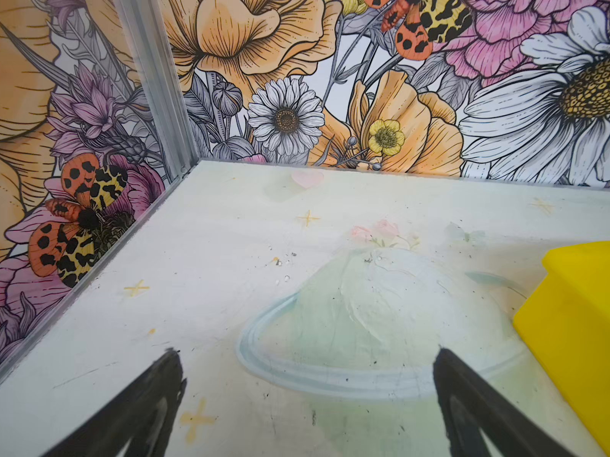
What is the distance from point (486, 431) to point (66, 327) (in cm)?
30.2

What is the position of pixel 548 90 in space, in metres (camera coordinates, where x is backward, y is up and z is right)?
(-0.347, 0.181, 0.342)

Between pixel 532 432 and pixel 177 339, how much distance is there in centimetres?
22.9

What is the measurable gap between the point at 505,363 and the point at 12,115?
0.470 meters

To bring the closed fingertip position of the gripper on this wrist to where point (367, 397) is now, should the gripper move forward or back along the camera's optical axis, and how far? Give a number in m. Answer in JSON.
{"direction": "forward", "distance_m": 0.092}

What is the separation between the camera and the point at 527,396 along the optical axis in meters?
0.184

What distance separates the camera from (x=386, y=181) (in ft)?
1.319

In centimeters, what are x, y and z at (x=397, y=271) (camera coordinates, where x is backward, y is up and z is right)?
(-27.0, -4.2, 9.8)

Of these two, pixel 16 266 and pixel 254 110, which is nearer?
pixel 16 266

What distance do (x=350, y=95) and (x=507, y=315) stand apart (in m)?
0.334

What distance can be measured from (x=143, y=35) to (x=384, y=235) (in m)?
0.418

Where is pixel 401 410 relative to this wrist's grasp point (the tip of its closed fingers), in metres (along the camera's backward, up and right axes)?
(-0.085, -0.070, 0.066)

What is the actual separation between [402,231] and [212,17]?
0.383 m

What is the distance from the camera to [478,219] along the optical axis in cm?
33.3

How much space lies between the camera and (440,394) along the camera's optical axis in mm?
94

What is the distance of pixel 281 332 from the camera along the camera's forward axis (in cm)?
22.4

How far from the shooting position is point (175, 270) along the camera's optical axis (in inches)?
10.78

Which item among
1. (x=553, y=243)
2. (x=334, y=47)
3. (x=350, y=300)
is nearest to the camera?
(x=350, y=300)

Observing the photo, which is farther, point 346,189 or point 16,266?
point 346,189

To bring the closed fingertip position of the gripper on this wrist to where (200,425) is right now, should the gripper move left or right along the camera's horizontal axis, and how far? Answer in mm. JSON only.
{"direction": "left", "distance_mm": 71}

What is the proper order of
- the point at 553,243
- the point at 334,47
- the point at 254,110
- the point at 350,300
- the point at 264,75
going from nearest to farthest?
the point at 350,300, the point at 553,243, the point at 334,47, the point at 264,75, the point at 254,110

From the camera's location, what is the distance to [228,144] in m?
0.480

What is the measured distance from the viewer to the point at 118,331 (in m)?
0.226

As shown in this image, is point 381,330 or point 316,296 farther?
point 316,296

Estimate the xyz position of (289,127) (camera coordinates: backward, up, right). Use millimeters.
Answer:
(-442, 165, -27)

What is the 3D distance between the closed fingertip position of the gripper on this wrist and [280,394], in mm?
115

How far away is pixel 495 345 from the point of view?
0.211 meters
